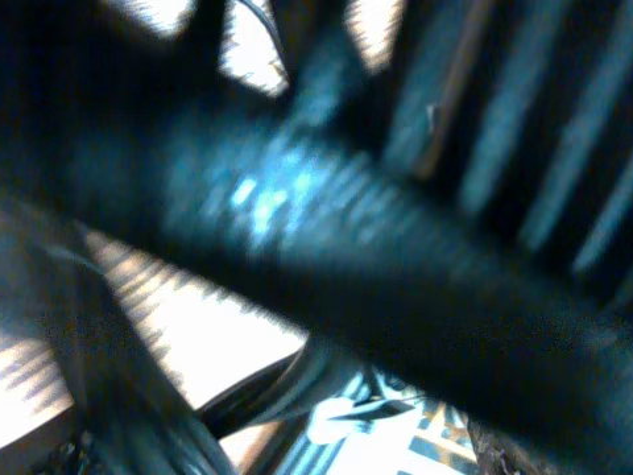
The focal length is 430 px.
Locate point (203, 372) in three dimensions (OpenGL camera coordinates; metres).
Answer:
(-0.058, -0.069, -0.219)

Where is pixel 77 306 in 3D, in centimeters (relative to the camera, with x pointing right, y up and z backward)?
(-9.0, -2.6, -16.0)

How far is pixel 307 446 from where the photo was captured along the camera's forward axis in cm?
27.6

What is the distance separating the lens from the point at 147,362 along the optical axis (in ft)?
0.621

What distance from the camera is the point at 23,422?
15.4cm

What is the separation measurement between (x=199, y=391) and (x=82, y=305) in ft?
0.271

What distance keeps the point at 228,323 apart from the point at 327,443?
124 millimetres

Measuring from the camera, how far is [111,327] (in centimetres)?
17.1

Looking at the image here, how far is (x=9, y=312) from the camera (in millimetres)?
144

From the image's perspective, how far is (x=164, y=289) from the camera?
7.61 inches

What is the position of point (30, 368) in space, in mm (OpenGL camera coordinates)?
(-103, -47, -153)

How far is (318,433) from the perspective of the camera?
27.9 cm

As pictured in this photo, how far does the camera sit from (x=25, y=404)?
0.503 feet

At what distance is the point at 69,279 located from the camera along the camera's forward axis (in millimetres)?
157

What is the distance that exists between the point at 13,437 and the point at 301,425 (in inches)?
6.44
